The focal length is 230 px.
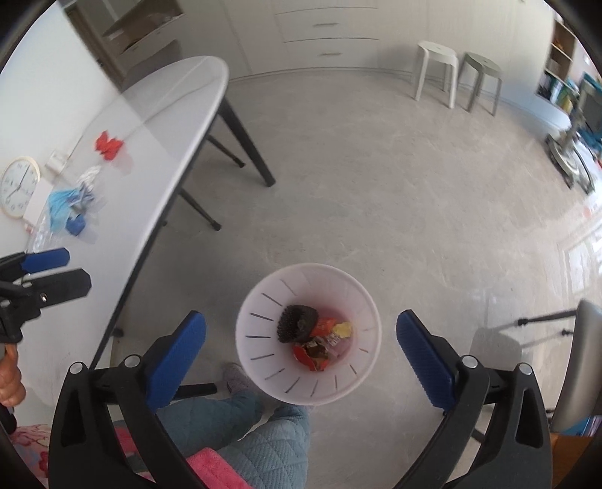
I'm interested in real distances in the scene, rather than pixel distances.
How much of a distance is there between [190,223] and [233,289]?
484 mm

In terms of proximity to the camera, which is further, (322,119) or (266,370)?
(322,119)

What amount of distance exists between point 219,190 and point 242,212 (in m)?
0.238

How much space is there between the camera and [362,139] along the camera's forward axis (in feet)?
3.875

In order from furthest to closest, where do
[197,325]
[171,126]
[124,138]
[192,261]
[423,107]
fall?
[423,107]
[192,261]
[124,138]
[171,126]
[197,325]

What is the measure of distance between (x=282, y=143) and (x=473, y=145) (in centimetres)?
120.3

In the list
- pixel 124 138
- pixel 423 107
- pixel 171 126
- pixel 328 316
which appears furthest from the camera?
pixel 423 107

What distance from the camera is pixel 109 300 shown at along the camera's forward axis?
0.684 ft

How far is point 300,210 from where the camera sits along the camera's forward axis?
1.075 m

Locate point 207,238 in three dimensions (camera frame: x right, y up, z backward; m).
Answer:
(-0.468, 0.046, -1.118)

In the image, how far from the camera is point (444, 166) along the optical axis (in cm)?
102.6

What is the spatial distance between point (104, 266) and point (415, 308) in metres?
0.947

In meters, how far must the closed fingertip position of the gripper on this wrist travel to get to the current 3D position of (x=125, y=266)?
0.229

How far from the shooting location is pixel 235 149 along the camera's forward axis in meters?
1.342

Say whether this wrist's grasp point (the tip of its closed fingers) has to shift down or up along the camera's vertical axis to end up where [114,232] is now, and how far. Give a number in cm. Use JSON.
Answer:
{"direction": "up", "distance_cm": 5.8}

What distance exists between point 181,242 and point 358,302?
1053 mm

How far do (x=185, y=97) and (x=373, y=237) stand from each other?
85.2cm

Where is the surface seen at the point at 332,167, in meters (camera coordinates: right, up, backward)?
(0.167, 0.408, -1.136)

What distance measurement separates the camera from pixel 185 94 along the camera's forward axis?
14.65 inches

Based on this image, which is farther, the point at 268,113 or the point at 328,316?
the point at 268,113

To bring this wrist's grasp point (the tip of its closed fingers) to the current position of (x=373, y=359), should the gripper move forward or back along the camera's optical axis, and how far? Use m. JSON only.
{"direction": "forward", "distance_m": 0.198}

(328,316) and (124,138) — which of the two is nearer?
(124,138)

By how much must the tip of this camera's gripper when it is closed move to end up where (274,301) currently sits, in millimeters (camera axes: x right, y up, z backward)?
(-55, -76, -343)

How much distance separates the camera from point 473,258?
2.707 feet

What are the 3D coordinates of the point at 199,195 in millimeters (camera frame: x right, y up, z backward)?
(-585, 305, -1247)

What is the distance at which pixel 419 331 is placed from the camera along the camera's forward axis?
3.28 inches

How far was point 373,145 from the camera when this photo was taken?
3.775 ft
